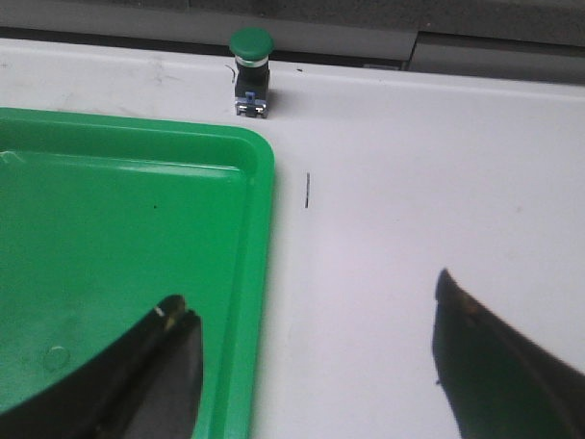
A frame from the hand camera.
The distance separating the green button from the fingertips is 0.332 metres.
